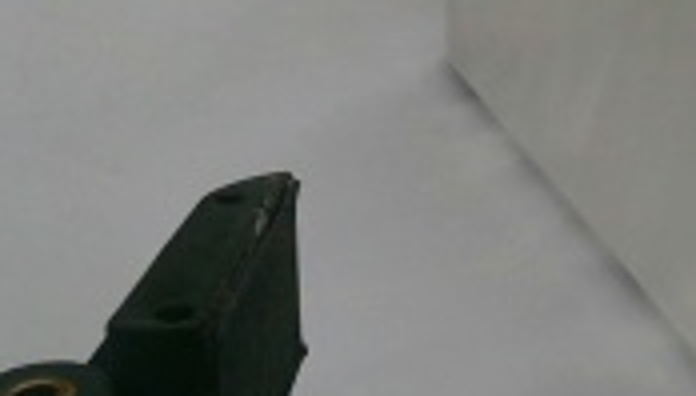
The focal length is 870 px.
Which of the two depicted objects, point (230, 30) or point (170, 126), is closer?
point (170, 126)

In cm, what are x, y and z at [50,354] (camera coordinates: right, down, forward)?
(-6.6, 3.5, 20.2)

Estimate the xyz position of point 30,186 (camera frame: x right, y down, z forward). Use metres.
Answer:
(-0.083, -0.003, 0.238)

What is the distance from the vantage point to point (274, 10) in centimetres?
29.8

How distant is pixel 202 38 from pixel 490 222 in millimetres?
115

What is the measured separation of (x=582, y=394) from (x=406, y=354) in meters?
0.042

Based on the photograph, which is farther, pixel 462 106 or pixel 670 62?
pixel 462 106

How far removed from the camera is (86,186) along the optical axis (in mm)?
239

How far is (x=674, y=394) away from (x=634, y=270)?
1.26 inches

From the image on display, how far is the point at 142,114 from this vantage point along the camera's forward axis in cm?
25.9

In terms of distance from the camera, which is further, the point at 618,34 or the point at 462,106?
the point at 462,106

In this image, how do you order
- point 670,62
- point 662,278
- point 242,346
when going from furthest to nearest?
point 662,278 > point 670,62 > point 242,346

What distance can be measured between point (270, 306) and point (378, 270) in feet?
0.444

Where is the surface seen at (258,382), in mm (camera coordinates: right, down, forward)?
(-8, 17, 83)

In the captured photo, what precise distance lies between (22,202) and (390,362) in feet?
0.347

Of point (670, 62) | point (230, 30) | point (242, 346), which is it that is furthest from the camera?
point (230, 30)

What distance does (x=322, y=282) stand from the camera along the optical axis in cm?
21.8

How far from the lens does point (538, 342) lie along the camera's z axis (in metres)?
0.207

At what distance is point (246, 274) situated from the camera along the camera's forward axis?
0.265 ft

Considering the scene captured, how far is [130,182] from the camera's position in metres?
0.240

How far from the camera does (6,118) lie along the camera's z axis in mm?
256

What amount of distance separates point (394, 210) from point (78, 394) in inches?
6.69

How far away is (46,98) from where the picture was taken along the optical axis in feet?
0.862
